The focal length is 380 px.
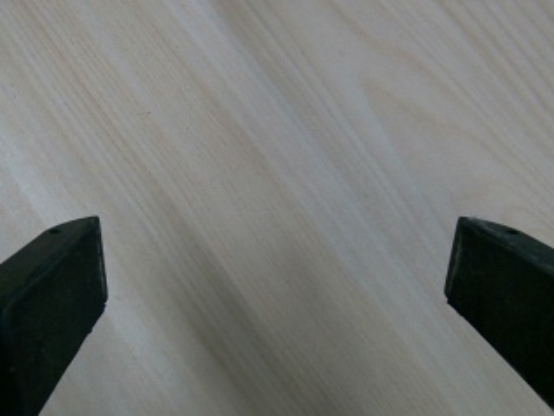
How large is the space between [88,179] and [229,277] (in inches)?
2.51

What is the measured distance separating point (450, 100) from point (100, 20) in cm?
14.5

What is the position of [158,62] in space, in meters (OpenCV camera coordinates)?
(-0.047, -0.057, 0.145)

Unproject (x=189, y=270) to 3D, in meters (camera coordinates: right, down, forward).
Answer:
(-0.032, 0.023, 0.137)

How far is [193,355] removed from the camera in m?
0.133

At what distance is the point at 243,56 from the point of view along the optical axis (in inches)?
5.94

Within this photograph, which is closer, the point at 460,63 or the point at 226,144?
the point at 226,144

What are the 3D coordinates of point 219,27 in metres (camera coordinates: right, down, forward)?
(-0.023, -0.073, 0.151)

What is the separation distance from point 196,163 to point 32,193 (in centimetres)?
6.1

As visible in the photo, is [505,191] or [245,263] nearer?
[245,263]

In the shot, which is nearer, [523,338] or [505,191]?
[523,338]

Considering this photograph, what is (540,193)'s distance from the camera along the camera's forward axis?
0.538 ft

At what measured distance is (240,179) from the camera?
144 mm

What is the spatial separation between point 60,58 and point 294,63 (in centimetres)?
9.2

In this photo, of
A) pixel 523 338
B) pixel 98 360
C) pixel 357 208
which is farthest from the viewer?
pixel 357 208

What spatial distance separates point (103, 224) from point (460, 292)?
11.5cm

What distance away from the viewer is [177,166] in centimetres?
14.1

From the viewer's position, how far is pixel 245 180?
14.4 centimetres

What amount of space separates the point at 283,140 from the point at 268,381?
3.53 inches

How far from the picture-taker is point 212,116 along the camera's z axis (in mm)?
146

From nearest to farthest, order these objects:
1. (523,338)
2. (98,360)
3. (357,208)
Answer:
(523,338) → (98,360) → (357,208)

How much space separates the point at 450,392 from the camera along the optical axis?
0.147 meters

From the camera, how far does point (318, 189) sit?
5.86 inches
